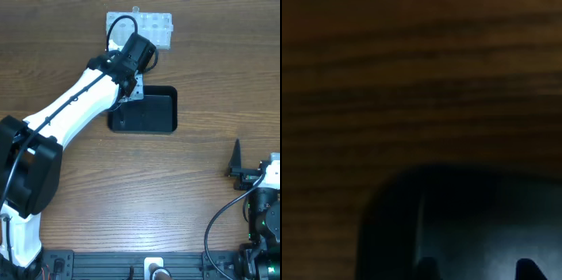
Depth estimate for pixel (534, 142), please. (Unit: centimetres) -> About 15.9 cm.
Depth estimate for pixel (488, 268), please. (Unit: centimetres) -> About 16.1 cm.
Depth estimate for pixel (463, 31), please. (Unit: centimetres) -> About 16.0 cm.
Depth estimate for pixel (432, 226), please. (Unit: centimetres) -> About 16.3 cm.
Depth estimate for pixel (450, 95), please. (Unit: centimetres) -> About 16.2 cm.
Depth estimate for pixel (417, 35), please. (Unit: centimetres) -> About 16.3 cm.
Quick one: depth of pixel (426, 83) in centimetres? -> About 16.3 cm.
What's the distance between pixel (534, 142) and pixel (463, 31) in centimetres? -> About 4.8 cm.
